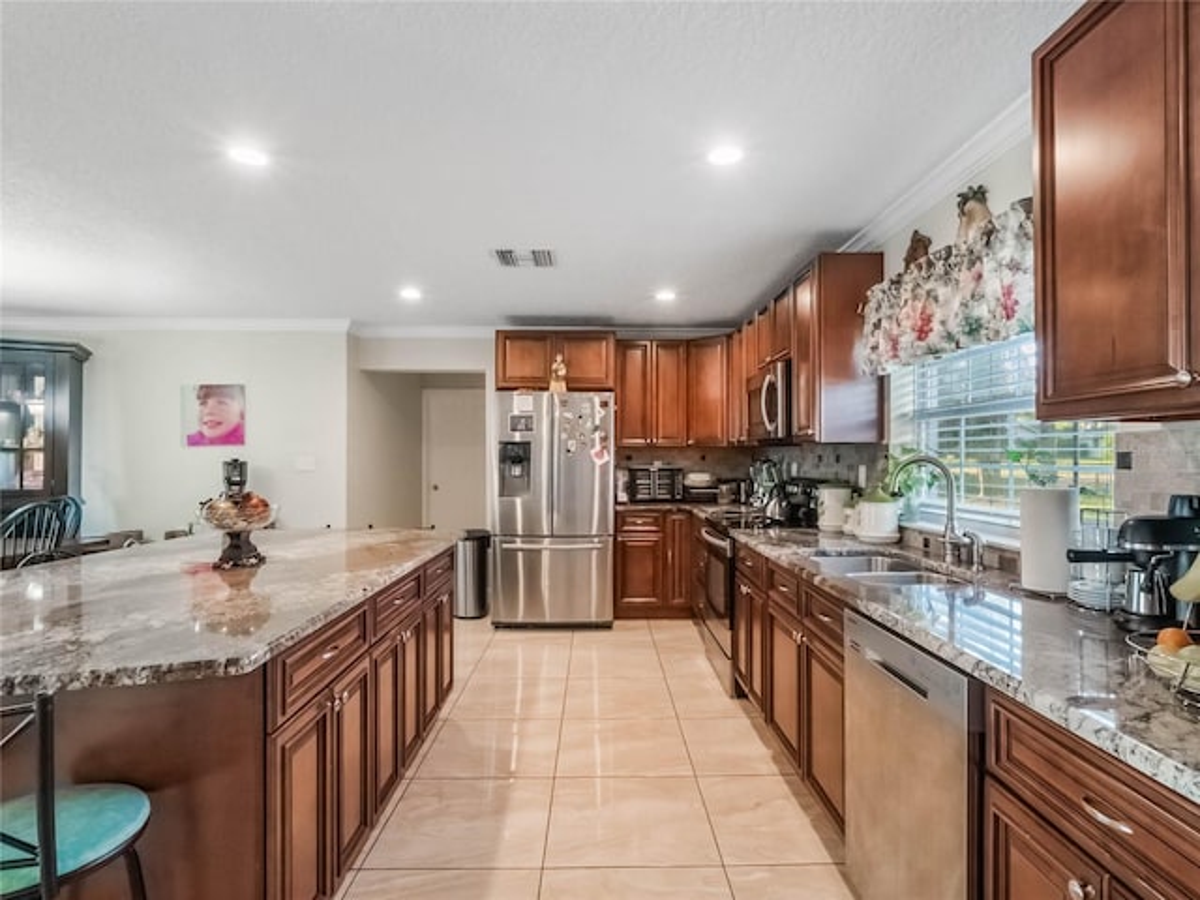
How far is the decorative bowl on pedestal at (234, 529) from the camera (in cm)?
206.6
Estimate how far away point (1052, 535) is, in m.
1.613
